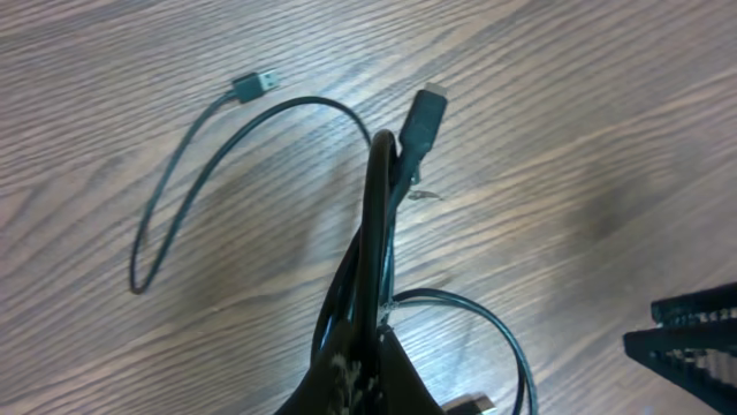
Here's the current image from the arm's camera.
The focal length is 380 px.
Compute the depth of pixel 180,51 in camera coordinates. ~25 centimeters
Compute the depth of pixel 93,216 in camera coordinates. ~25 centimeters
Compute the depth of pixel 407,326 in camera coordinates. ~29 centimeters
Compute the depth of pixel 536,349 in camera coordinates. ~32 centimeters
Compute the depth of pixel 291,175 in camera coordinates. ~27 centimeters
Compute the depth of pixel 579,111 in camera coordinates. ~31 centimeters
